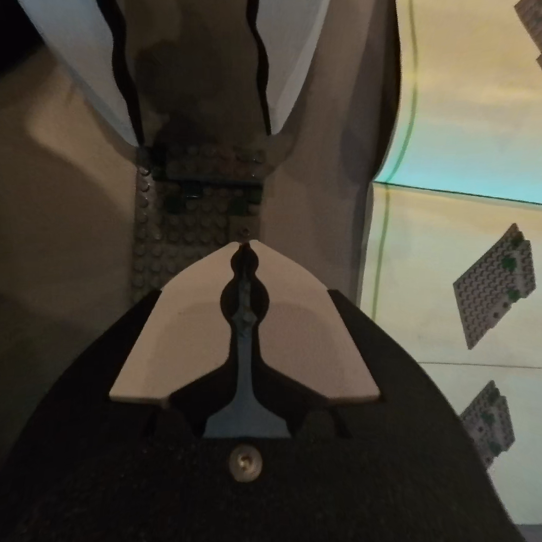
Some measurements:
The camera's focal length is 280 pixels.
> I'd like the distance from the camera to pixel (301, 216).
The scene depth at pixel (301, 216) is 159 millimeters.
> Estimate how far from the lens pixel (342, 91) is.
Pixel (342, 91) is at a depth of 160 millimeters.
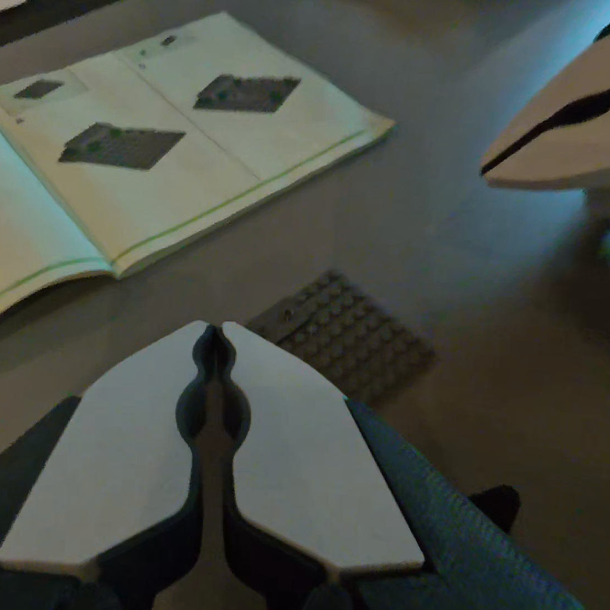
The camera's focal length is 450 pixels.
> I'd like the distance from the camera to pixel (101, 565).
The scene depth at pixel (101, 565) is 54 millimeters.
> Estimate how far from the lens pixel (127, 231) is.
Pixel (127, 231) is at a depth of 225 millimeters.
